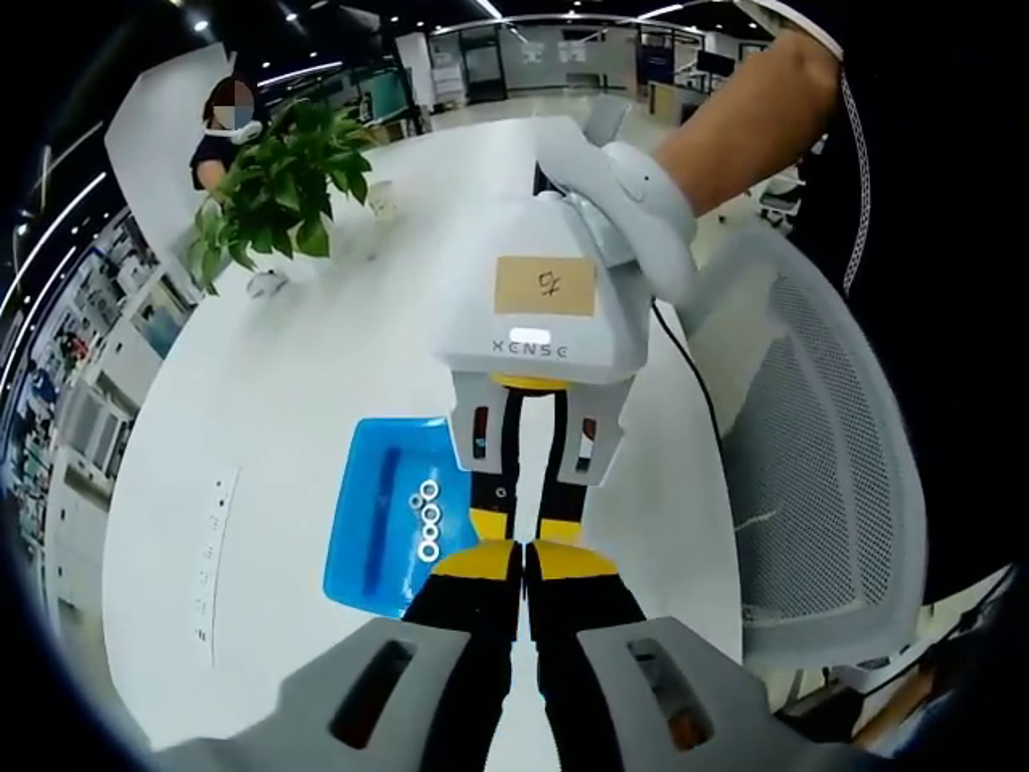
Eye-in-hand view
the tan label @ column 534, row 285 actual length: 25 mm
